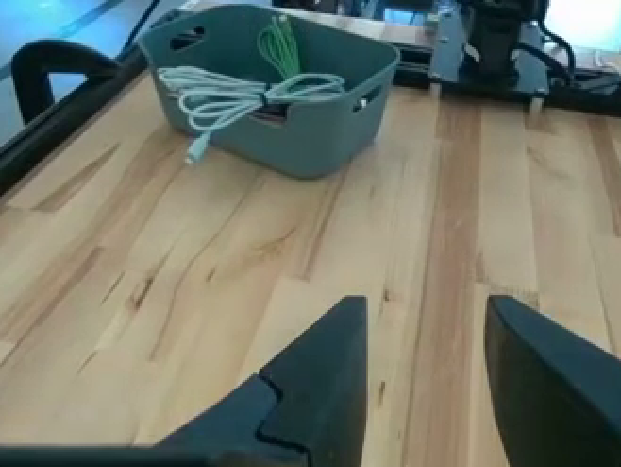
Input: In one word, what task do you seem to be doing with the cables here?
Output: Tidying
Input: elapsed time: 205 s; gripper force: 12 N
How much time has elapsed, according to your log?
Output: 205 s
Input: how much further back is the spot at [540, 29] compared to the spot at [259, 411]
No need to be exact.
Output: roughly 54 centimeters
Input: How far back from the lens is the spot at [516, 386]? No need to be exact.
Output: roughly 9 centimeters
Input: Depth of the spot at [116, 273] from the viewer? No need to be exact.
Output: roughly 42 centimeters
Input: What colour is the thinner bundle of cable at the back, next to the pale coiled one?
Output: The thinner bundle at the back is green.
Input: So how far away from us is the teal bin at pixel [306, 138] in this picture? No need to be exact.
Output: roughly 47 centimeters
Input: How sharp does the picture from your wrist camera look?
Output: Slightly soft and blurry
